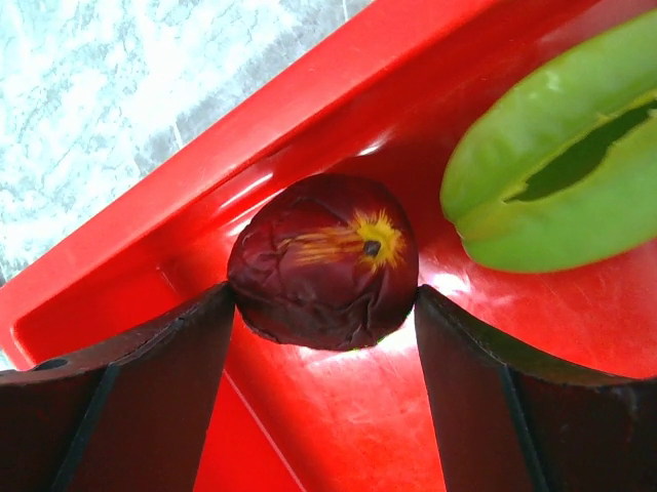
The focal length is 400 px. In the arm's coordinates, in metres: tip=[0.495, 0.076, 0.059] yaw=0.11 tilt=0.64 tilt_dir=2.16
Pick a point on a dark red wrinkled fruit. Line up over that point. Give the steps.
Dark red wrinkled fruit: pixel (322, 263)
Going straight down, the gripper lands at: (322, 293)
Error right in the image ~ 0.010 m
Error up in the image ~ 0.022 m
Image right, in the arm's axes = (cos(yaw), sin(yaw)) = (cos(0.11), sin(0.11)) = (0.994, 0.110)
Image up, in the arm's axes = (-sin(yaw), cos(yaw)) = (-0.110, 0.994)
Move = error right * image right + error up * image up = 0.010 * (0.994, 0.110) + 0.022 * (-0.110, 0.994) = (0.008, 0.023) m
Target = tip + move = (0.495, 0.076) + (0.008, 0.023) = (0.503, 0.099) m
Distance to move = sqrt(0.008**2 + 0.023**2) = 0.024 m
Already lined up (within 0.02 m)? 0.024 >= 0.02, so no
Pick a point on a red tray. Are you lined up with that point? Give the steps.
Red tray: pixel (354, 431)
Going straight down, the gripper lands at: (322, 293)
Error right in the image ~ 0.002 m
Error up in the image ~ -0.098 m
Image right, in the arm's axes = (cos(yaw), sin(yaw)) = (cos(0.11), sin(0.11)) = (0.994, 0.110)
Image up, in the arm's axes = (-sin(yaw), cos(yaw)) = (-0.110, 0.994)
Move = error right * image right + error up * image up = 0.002 * (0.994, 0.110) + (-0.098) * (-0.110, 0.994) = (0.013, -0.097) m
Target = tip + move = (0.495, 0.076) + (0.013, -0.097) = (0.508, -0.021) m
Distance to move = sqrt(0.013**2 + (-0.097)**2) = 0.098 m
Lined up (within 0.02 m)? 0.098 >= 0.02, so no
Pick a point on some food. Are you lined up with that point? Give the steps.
Food: pixel (550, 181)
Going straight down, the gripper lands at: (322, 293)
Error right in the image ~ 0.069 m
Error up in the image ~ 0.047 m
Image right, in the arm's axes = (cos(yaw), sin(yaw)) = (cos(0.11), sin(0.11)) = (0.994, 0.110)
Image up, in the arm's axes = (-sin(yaw), cos(yaw)) = (-0.110, 0.994)
Move = error right * image right + error up * image up = 0.069 * (0.994, 0.110) + 0.047 * (-0.110, 0.994) = (0.063, 0.054) m
Target = tip + move = (0.495, 0.076) + (0.063, 0.054) = (0.558, 0.130) m
Distance to move = sqrt(0.063**2 + 0.054**2) = 0.083 m
Lined up (within 0.02 m)? 0.083 >= 0.02, so no
